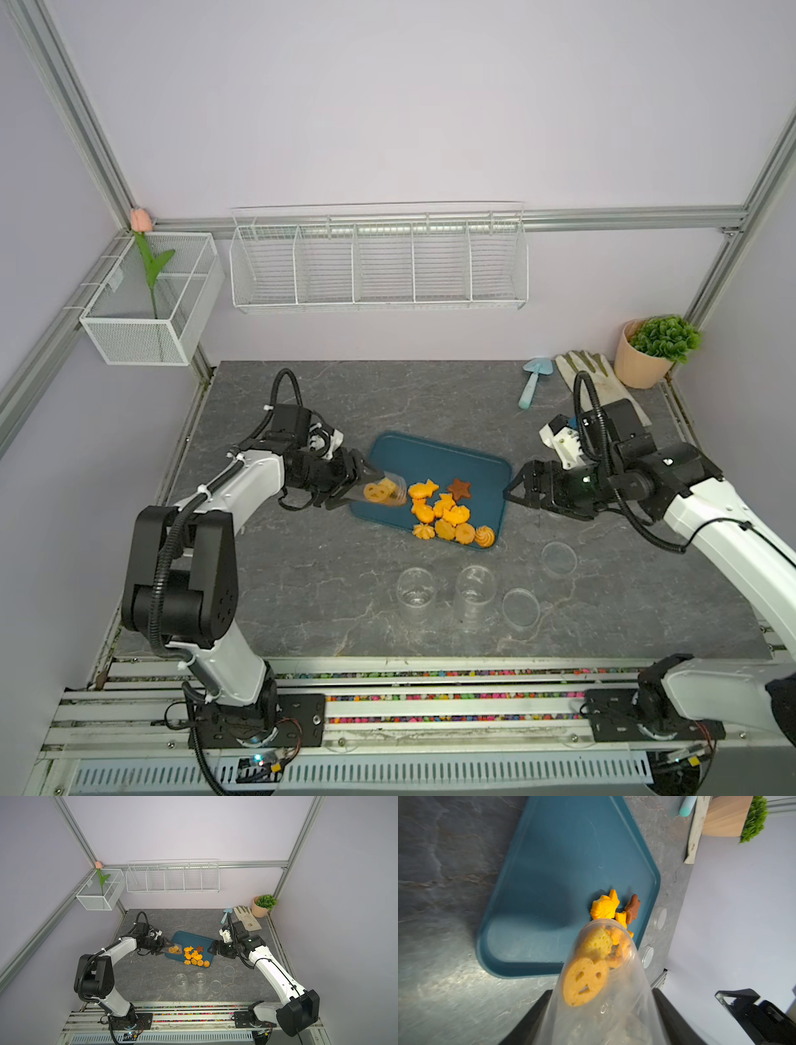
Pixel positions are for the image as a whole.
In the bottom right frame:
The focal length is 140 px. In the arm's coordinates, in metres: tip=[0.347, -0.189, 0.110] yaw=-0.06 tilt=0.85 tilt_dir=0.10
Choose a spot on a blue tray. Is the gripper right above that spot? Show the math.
Blue tray: pixel (570, 860)
Spot straight below the gripper: (537, 949)
Gap right in the picture ~ 0.047 m
Gap up in the picture ~ 0.084 m
Picture right, in the arm's axes = (cos(yaw), sin(yaw)) = (cos(-0.06), sin(-0.06)) = (0.998, -0.060)
Picture up, in the arm's axes = (-sin(yaw), cos(yaw)) = (0.060, 0.998)
Move = gap right * picture right + gap up * picture up = 0.047 * (0.998, -0.060) + 0.084 * (0.060, 0.998) = (0.052, 0.081) m
Target = tip + move = (0.347, -0.189) + (0.052, 0.081) = (0.399, -0.108) m
Length of the move = sqrt(0.052**2 + 0.081**2) = 0.096 m
Lined up (within 0.02 m)? 0.096 >= 0.02, so no
